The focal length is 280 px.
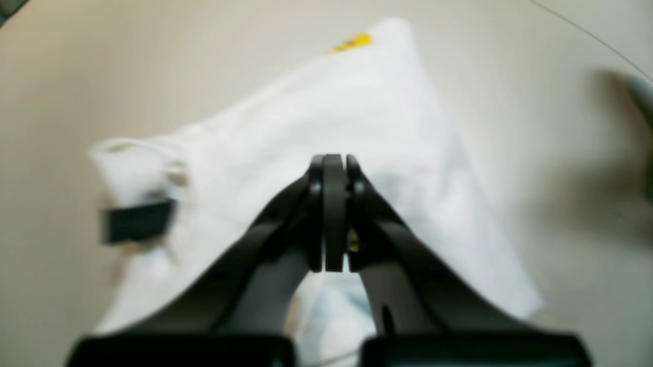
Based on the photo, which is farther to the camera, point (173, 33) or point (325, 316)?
point (173, 33)

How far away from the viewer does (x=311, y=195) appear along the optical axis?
0.099 metres

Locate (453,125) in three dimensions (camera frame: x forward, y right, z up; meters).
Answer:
(0.231, 0.102, 0.051)

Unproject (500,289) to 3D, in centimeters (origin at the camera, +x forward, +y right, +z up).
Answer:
(19.6, 12.0, -7.3)

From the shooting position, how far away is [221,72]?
0.263m

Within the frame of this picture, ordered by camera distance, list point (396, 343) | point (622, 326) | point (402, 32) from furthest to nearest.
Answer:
point (402, 32) > point (622, 326) > point (396, 343)

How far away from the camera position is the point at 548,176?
0.693ft

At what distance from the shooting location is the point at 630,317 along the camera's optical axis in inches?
7.28

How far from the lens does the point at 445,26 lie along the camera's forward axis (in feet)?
0.834

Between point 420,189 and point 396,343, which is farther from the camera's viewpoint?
point 420,189

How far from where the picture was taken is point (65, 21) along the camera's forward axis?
0.298 meters

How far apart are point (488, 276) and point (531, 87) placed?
0.162 m

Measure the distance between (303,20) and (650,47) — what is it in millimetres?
307

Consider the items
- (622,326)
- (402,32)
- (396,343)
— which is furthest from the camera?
(402,32)

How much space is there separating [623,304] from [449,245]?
122mm

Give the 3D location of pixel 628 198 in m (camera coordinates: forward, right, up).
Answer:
(0.202, 0.221, -0.009)

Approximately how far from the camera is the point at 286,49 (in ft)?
0.870

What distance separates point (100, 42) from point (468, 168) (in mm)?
383

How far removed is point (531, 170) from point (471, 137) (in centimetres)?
5.1

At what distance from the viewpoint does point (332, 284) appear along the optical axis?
20.5 cm

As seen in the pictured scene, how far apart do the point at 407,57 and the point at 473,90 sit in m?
0.065

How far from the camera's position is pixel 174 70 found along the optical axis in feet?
0.878

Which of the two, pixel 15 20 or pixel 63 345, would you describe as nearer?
pixel 63 345
